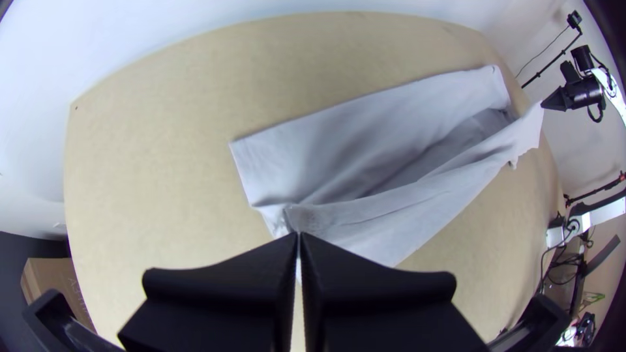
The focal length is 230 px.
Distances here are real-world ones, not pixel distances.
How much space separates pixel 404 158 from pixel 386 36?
26.3 cm

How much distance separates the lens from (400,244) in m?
0.242

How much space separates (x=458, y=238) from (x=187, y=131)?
393 millimetres

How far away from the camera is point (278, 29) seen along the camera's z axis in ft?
1.034

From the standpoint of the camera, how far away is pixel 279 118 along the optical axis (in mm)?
268

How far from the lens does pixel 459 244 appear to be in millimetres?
253

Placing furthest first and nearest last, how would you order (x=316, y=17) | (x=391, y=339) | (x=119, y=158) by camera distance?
(x=316, y=17) > (x=119, y=158) > (x=391, y=339)

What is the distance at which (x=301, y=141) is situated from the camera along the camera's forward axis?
0.261 m

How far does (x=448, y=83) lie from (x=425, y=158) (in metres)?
0.195

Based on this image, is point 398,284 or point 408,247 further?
point 408,247

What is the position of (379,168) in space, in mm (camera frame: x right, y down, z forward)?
(97, -12, 261)

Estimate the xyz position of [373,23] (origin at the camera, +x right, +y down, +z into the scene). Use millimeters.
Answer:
(151, -315, 357)

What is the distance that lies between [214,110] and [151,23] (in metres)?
0.205

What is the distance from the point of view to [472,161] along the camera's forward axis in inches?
11.07

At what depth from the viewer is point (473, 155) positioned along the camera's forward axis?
0.282 m

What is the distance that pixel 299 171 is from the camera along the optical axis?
0.825 ft

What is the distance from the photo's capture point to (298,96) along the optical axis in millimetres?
281

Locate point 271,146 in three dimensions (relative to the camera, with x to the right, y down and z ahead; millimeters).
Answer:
(-31, -37, 256)

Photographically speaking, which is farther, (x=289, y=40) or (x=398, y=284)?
(x=289, y=40)

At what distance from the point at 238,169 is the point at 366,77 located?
0.229 meters

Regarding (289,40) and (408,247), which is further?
(289,40)

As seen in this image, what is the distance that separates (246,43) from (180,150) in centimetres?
19.5

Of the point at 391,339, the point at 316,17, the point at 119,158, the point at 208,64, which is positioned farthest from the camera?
the point at 316,17
